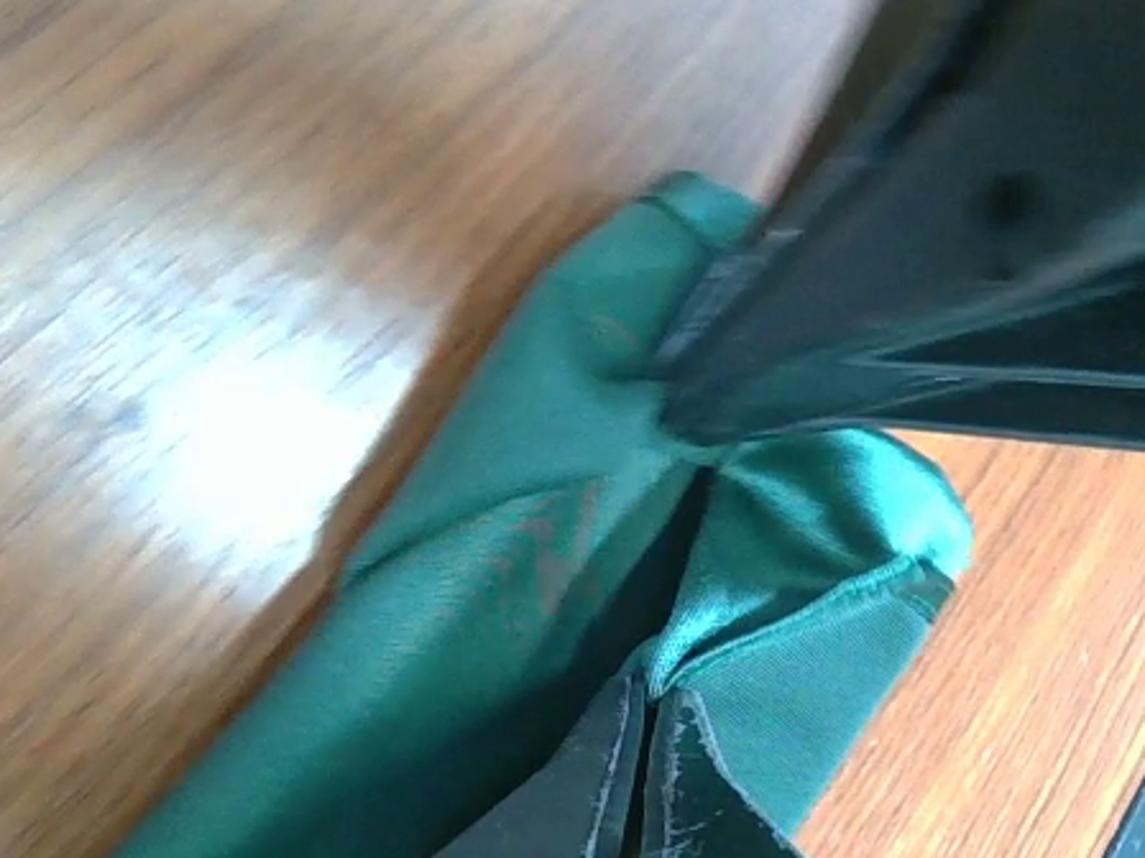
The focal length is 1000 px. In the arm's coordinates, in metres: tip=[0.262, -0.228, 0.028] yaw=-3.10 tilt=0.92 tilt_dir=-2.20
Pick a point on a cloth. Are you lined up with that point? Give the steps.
Cloth: pixel (563, 545)
Going straight down, the gripper lands at: (582, 676)
Gap right in the picture ≈ -0.008 m
Gap up in the picture ≈ 0.023 m
Picture right, in the arm's axes = (cos(yaw), sin(yaw)) = (cos(-3.10), sin(-3.10)) = (-0.999, -0.042)
Picture up, in the arm's axes = (-sin(yaw), cos(yaw)) = (0.042, -0.999)
Move = gap right × picture right + gap up × picture up = -0.008 × (-0.999, -0.042) + 0.023 × (0.042, -0.999) = (0.009, -0.023) m
Goal = tip + move = (0.262, -0.228) + (0.009, -0.023) = (0.271, -0.251) m
Distance to move = √(0.009² + (-0.023)²) = 0.025 m
Lined up (within 0.02 m)? 0.025 ≥ 0.02, so no
